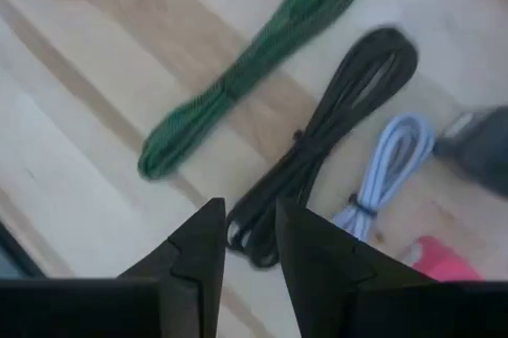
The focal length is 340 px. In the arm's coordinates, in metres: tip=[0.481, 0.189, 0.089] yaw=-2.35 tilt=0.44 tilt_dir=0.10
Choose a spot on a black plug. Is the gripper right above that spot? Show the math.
Black plug: at (506, 150)
Going straight down, the gripper lands at: (289, 174)
Offset right in the picture: about 0.088 m
Offset up in the picture: about 0.017 m
Picture right, in the arm's axes = (cos(yaw), sin(yaw)) = (cos(-2.35), sin(-2.35)) = (-0.703, -0.711)
Picture up, in the arm's axes = (-sin(yaw), cos(yaw)) = (0.711, -0.703)
Move = offset right * picture right + offset up * picture up = 0.088 * (-0.703, -0.711) + 0.017 * (0.711, -0.703) = (-0.050, -0.075) m
New position = tip + move = (0.481, 0.189) + (-0.050, -0.075) = (0.431, 0.114) m
Distance to move = sqrt((-0.050)^2 + (-0.075)^2) = 0.090 m
Lined up (within 0.02 m)? 0.090 >= 0.02, so no
